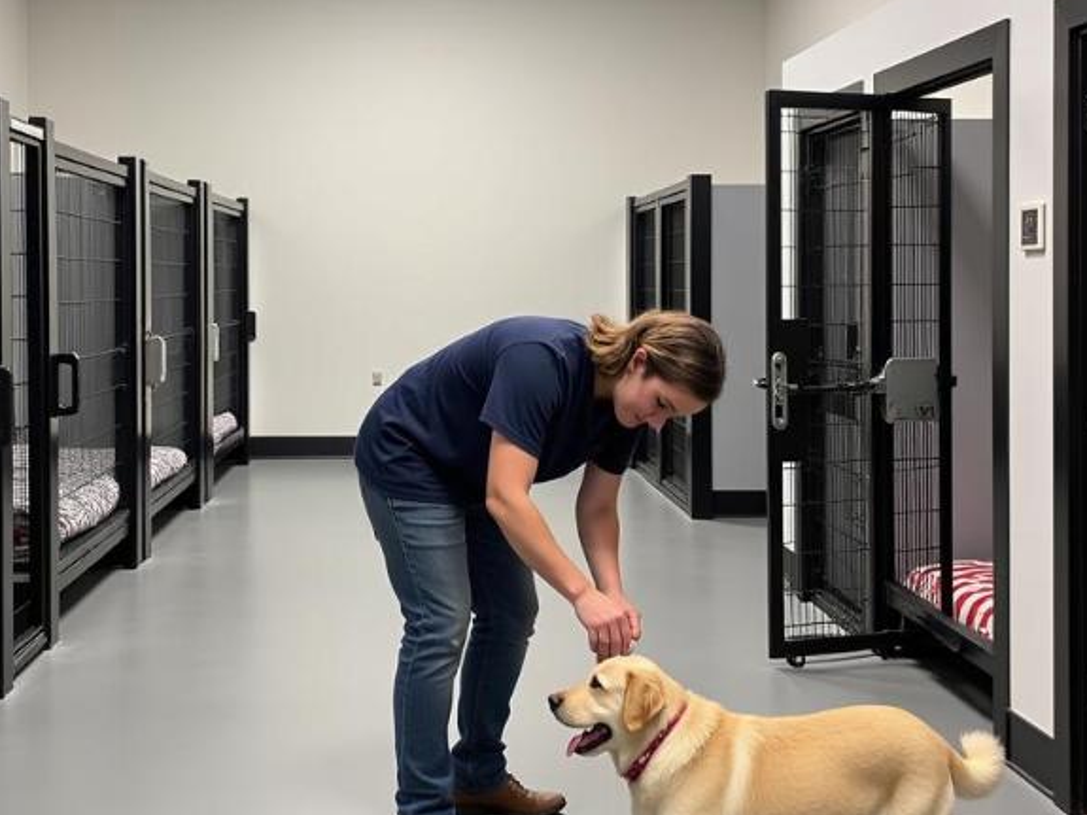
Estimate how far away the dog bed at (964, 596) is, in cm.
410.5
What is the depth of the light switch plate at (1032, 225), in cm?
329.3
